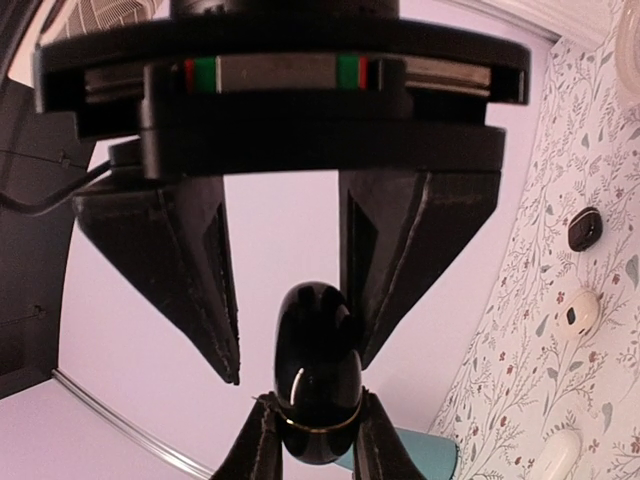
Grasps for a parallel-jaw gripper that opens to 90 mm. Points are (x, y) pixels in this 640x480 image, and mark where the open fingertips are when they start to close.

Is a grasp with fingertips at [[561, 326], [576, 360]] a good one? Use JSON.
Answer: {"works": false, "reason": "slips"}

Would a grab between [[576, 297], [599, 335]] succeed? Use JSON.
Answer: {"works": true}

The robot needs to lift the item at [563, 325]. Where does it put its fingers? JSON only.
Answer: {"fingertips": [[580, 344], [591, 287]]}

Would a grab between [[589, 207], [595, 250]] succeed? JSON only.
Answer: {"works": true}

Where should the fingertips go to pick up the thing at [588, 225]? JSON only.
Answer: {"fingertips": [[576, 262], [600, 200]]}

